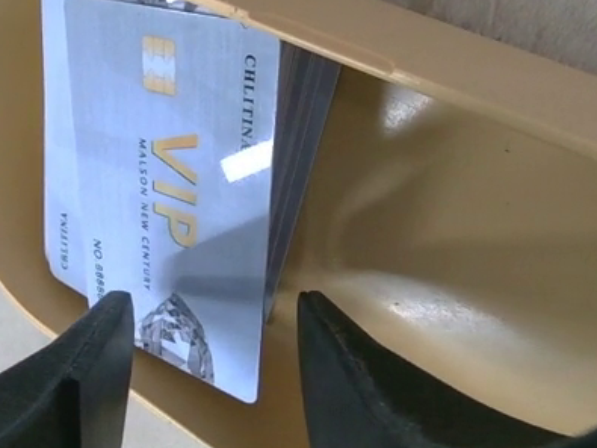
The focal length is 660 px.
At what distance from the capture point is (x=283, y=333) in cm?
17.9

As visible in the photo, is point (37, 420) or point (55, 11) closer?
point (37, 420)

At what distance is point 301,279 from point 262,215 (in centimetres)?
4.1

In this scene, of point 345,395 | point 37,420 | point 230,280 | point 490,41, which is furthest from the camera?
point 230,280

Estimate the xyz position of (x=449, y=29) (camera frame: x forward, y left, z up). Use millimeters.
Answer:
(121, -26, 34)

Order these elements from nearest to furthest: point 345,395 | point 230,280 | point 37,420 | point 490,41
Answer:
point 37,420
point 345,395
point 490,41
point 230,280

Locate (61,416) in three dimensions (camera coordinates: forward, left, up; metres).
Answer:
(0.080, 0.030, -0.025)

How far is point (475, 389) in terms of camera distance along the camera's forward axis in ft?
0.515

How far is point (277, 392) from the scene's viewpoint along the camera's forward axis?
0.166m

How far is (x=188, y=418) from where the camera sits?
0.154 metres

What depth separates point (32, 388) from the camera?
0.084m

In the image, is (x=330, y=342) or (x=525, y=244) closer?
(x=330, y=342)

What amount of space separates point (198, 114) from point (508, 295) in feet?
0.246

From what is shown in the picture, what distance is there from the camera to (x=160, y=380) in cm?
16.4

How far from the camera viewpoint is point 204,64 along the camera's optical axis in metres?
0.124

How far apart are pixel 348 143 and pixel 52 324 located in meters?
0.091

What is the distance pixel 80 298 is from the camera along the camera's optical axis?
6.90 inches

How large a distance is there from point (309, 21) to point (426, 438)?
66mm

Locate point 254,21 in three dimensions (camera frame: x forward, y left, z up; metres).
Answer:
(0.104, 0.007, 0.032)

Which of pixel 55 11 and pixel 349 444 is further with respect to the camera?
pixel 55 11

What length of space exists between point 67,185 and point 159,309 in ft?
0.126

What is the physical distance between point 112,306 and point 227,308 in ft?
0.090

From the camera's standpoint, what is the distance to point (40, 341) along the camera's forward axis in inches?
10.06
